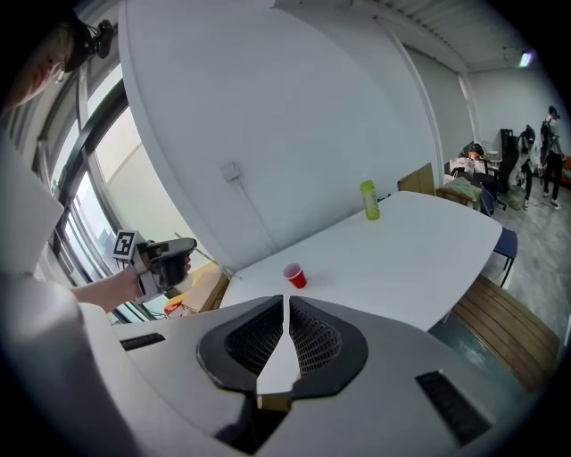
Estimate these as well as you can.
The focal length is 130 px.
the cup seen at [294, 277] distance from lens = 42 centimetres
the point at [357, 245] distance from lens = 50 centimetres
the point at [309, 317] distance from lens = 7 centimetres
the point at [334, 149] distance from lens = 70 centimetres
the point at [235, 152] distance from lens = 61 centimetres
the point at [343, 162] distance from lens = 74 centimetres
